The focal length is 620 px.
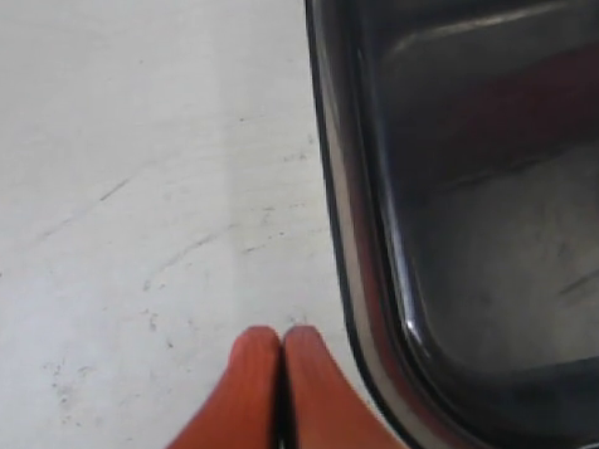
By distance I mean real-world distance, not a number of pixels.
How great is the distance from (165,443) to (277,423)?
115 millimetres

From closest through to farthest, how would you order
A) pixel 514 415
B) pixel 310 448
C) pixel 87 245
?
pixel 310 448 → pixel 514 415 → pixel 87 245

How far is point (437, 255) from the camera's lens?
0.666 feet

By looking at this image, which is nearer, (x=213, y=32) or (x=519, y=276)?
(x=519, y=276)

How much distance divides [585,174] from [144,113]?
150 mm

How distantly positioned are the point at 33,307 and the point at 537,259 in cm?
16.7

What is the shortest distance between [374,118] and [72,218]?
0.360 feet

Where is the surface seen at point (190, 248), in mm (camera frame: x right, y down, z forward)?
(-37, 8, 208)

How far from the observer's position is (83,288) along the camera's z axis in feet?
0.682

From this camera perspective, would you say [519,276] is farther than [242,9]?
No

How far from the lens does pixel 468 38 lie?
21.5cm

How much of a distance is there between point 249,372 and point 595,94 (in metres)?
0.168

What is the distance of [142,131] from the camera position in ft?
0.711

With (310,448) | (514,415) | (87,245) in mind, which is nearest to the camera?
(310,448)

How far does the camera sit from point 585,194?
8.09 inches

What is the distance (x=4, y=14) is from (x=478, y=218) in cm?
18.7

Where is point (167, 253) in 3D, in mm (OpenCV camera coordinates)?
(-45, 10, 208)

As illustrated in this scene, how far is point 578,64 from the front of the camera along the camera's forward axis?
0.211 metres

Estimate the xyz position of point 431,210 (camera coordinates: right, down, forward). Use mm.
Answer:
(43, -5, 206)

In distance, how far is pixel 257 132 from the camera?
0.703ft

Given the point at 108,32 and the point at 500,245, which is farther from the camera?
the point at 108,32

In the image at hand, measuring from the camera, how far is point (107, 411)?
20.1cm

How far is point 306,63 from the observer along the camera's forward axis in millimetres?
218
